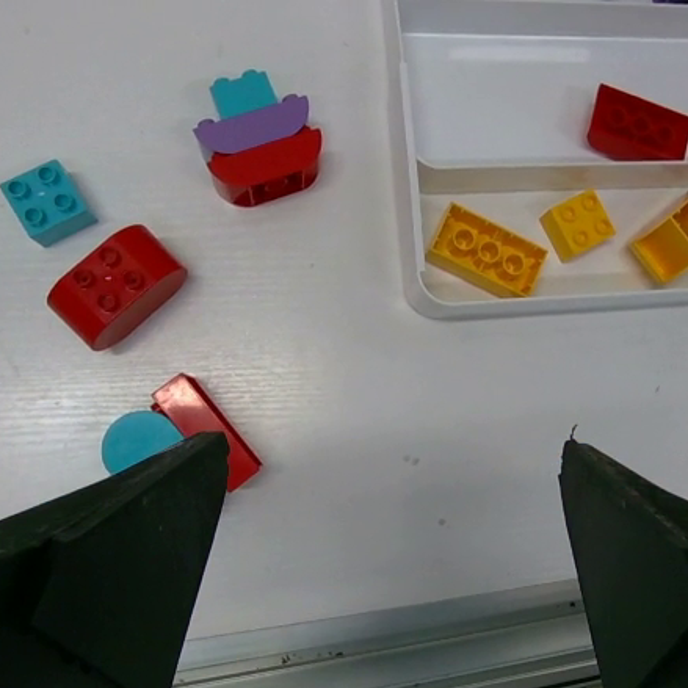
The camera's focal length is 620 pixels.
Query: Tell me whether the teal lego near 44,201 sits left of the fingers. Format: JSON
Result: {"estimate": true}
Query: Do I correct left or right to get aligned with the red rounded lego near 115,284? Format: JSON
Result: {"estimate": "left"}
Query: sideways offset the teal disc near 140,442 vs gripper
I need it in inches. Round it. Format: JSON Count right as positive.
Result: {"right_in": -5}
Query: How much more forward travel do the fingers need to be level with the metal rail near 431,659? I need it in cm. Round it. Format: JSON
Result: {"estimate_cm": 2}
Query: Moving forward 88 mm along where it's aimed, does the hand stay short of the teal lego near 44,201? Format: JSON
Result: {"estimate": true}
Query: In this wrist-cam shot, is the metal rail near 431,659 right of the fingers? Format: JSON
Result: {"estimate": true}
